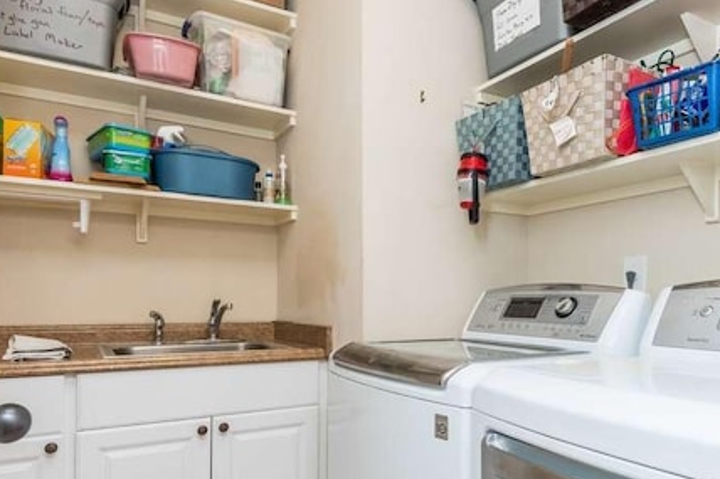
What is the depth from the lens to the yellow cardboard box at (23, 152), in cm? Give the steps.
Edges: (26, 119), (26, 178)
Physical size parallel to the image plane ≈ 19.6 cm
Size in the image = 178 - 119 = 59 px
Focal length ≈ 540 px
Depth = focal length * physical size / size in the image = 540 * 19.6 / 59 = 179.4 cm
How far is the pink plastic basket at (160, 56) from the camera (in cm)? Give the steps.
Edges: (121, 50), (198, 66)
Physical size parallel to the image plane ≈ 28.8 cm
Size in the image = sqrt((198 - 121)^2 + (66 - 50)^2) = 79 px
Depth = focal length * physical size / size in the image = 540 * 28.8 / 79 = 196.9 cm
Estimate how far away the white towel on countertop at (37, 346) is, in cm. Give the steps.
Edges: (5, 349), (71, 349)
Physical size parallel to the image plane ≈ 20.1 cm
Size in the image = 71 - 5 = 66 px
Depth = focal length * physical size / size in the image = 540 * 20.1 / 66 = 164.5 cm
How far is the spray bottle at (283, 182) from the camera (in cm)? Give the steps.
Edges: (283, 154), (283, 204)
Physical size parallel to the image plane ≈ 21.7 cm
Size in the image = 204 - 154 = 50 px
Depth = focal length * physical size / size in the image = 540 * 21.7 / 50 = 234.4 cm
